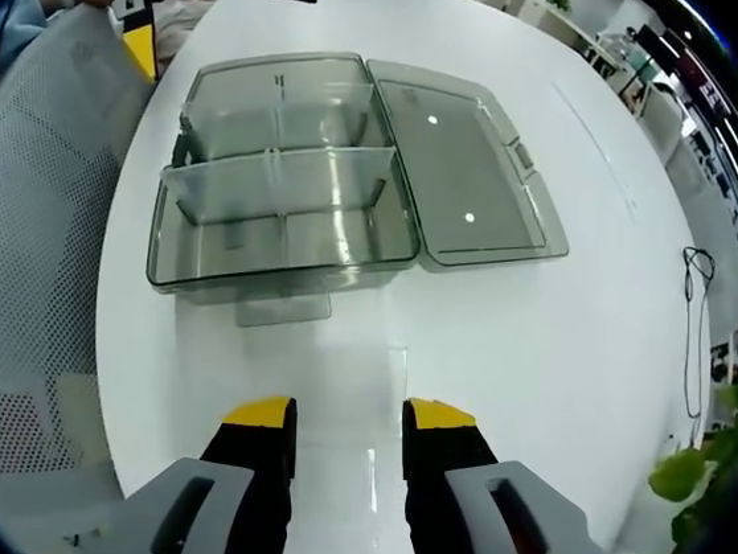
distance from camera to the surface at column 258, row 324 - 0.136 m
distance from camera to the surface at column 197, row 161 - 0.137 m
distance from camera to the surface at column 111, row 314 - 0.117 m
